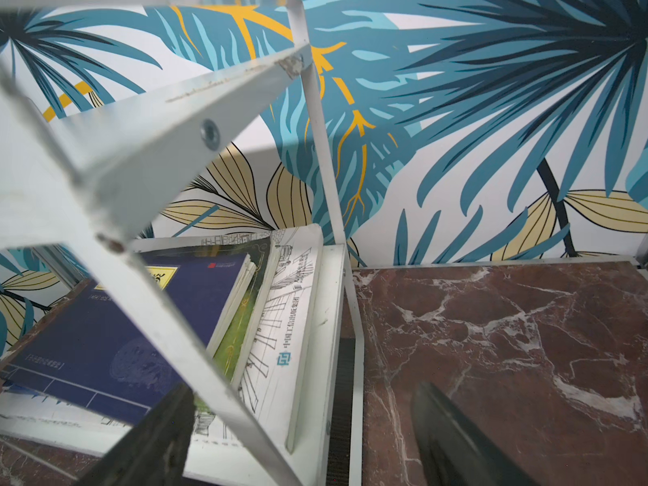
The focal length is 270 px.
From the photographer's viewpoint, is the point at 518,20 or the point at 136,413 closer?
the point at 136,413

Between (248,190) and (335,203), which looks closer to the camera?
(335,203)

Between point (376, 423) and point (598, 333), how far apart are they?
0.952ft

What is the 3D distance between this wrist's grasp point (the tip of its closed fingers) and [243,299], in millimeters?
142

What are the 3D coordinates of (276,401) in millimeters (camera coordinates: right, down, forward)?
(-30, 93, 170)

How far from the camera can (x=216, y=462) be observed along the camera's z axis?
0.152m

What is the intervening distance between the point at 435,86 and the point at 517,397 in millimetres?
359

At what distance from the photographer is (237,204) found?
0.503 m

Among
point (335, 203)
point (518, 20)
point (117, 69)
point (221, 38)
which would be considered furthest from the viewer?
point (117, 69)

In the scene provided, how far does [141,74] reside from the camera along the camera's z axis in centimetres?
39.2

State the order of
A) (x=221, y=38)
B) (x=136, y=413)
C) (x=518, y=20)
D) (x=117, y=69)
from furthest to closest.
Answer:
(x=117, y=69) > (x=221, y=38) > (x=518, y=20) > (x=136, y=413)

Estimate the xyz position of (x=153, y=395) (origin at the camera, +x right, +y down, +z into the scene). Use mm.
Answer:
(-109, 90, 166)

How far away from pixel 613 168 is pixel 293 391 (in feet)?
1.625

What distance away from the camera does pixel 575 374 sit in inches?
13.13

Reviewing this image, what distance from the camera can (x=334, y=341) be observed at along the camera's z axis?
8.34 inches

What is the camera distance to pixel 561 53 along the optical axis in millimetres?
333

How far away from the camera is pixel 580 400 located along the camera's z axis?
12.38 inches

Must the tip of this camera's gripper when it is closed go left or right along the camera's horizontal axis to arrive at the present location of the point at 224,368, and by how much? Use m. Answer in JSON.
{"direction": "left", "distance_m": 0.060}

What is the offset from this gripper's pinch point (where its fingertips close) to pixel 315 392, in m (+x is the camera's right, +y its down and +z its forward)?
(0.001, 0.044, 0.088)

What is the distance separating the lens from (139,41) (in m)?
0.367

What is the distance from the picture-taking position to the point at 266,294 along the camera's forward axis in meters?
0.236

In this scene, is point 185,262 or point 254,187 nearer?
point 185,262

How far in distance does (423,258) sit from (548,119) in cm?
25.2

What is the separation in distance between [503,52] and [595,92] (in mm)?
119

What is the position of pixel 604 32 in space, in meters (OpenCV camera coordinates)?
(0.301, -0.213, 0.319)

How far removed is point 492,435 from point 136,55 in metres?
0.639

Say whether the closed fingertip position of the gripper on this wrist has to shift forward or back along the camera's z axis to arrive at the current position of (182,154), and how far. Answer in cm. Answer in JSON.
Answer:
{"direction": "back", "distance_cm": 3.5}
